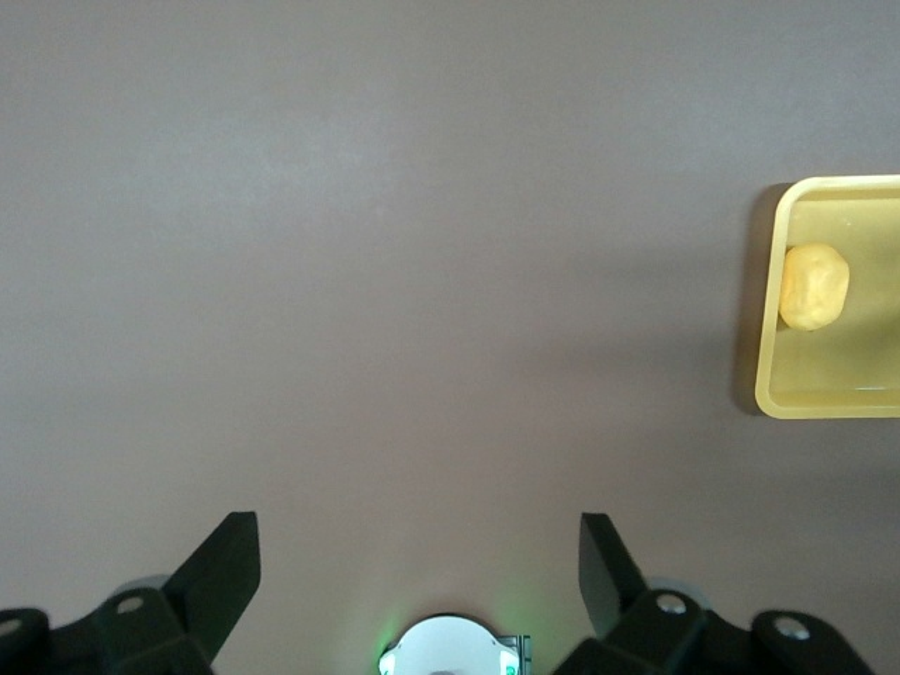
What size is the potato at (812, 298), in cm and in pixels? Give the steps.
Actual size ≈ 9.2 cm
Opposite edges: (808, 331), (821, 243)
Size in the image = √((821 − 808)² + (331 − 243)²) = 89 px
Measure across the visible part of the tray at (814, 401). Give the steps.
Actual size ≈ 26.7 cm
Opposite edges: (826, 177), (826, 418)
Size in the image = 418 − 177 = 241 px
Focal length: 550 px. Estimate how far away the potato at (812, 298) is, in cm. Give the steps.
Distance = focal length × actual size / size in the image = 550 × 9.2 / 89 = 56.9 cm
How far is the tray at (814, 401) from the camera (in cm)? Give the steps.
Distance = focal length × actual size / size in the image = 550 × 26.7 / 241 = 60.9 cm
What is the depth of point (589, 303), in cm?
61.7
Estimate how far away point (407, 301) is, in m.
0.62
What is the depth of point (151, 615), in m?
0.10
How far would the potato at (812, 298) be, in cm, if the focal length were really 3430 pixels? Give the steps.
Distance = focal length × actual size / size in the image = 3430 × 9.2 / 89 = 354.6 cm
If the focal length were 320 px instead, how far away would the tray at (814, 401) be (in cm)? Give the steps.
Distance = focal length × actual size / size in the image = 320 × 26.7 / 241 = 35.5 cm
